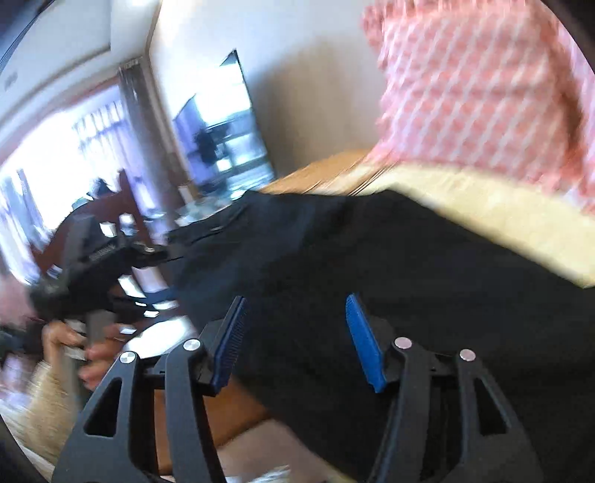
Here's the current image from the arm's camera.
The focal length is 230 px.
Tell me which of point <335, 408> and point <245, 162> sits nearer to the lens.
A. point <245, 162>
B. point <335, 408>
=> B
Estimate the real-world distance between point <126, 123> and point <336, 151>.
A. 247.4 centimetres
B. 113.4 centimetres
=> A
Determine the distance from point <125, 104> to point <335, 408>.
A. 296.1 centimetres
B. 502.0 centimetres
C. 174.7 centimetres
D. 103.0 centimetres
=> A
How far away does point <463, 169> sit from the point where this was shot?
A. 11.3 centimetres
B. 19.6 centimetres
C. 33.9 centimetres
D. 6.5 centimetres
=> C
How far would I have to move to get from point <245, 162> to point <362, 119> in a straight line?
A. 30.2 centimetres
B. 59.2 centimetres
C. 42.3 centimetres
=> B
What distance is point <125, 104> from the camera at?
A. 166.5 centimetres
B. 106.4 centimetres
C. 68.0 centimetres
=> A
